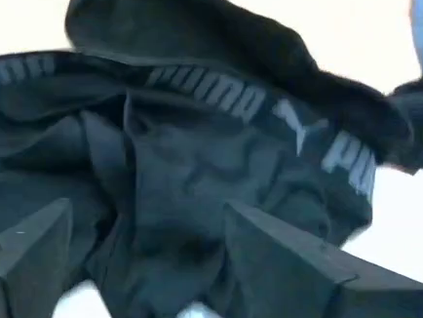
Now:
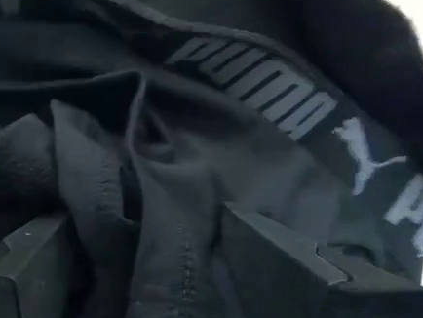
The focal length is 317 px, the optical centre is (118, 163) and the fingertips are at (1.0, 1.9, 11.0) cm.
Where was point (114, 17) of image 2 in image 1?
[108, 65]
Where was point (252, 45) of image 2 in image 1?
[193, 65]
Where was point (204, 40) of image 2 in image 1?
[162, 68]
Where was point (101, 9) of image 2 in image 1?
[101, 62]
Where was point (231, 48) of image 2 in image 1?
[182, 69]
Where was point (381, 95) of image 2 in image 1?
[303, 85]
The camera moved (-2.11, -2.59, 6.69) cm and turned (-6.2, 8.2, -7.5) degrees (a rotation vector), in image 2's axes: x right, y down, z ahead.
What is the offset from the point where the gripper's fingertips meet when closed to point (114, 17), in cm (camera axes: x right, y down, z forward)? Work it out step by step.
Match in image 1: (108, 65)
Lens distortion: small
With the camera's turn undone = (108, 65) rotated by (6.2, -8.2, 7.5) degrees = (77, 21)
Parallax in x = 77 - 114 = -37 px
Pixels from centre = 77 - 118 = -41 px
Depth = (focal length * move right - pixels from centre * move ahead) / parallax = (317 * (-2.11) - (-41) * 6.69) / (-37) = (-668.87 - (-274.29)) / (-37) = -394.58 / (-37) = 10.7 cm
Right of the camera = (x - centre x) * depth / focal length = (114 - 118) * 10.7 / 317 = -0.1 cm
Down from the camera = (y - centre y) * depth / focal length = (17 - 163) * 10.7 / 317 = -4.9 cm
Offset = (right, down, depth) - fingertips = (-0.1, -4.9, 10.7) - (1.0, 1.9, 11.0) = (-1.1, -6.8, -0.3) cm
Between the fingers? no
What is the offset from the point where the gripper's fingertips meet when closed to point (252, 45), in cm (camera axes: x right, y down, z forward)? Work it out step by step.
Match in image 1: (193, 65)
Lens distortion: small
With the camera's turn undone = (193, 65) rotated by (6.2, -8.2, 7.5) degrees = (163, 37)
Parallax in x = 163 - 252 = -89 px
Pixels from centre = 163 - 118 = 45 px
Depth = (focal length * move right - pixels from centre * move ahead) / parallax = (317 * (-2.11) - 45 * 6.69) / (-89) = (-668.87 - 301.05) / (-89) = -969.92 / (-89) = 10.9 cm
Right of the camera = (x - centre x) * depth / focal length = (252 - 118) * 10.9 / 317 = 4.6 cm
Down from the camera = (y - centre y) * depth / focal length = (45 - 163) * 10.9 / 317 = -4.1 cm
Offset = (right, down, depth) - fingertips = (4.6, -4.1, 10.9) - (1.0, 1.9, 11.0) = (3.6, -6.0, -0.1) cm
Between the fingers? no
